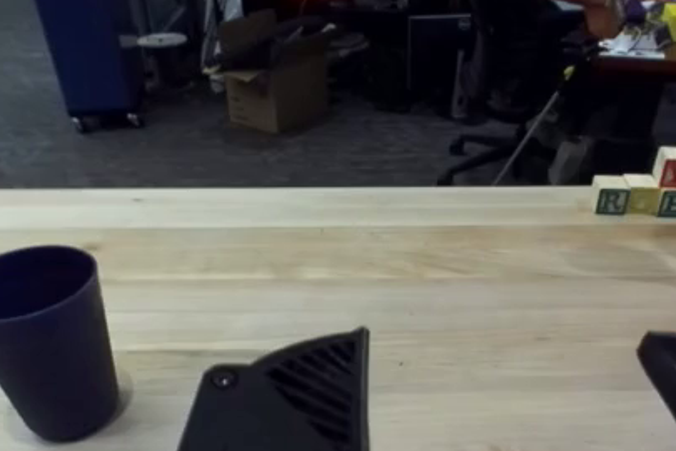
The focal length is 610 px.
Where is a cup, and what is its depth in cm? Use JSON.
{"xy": [34, 343], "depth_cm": 31.6}
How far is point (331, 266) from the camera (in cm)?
48.6
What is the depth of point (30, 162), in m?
2.29
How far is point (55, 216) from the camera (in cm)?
54.5
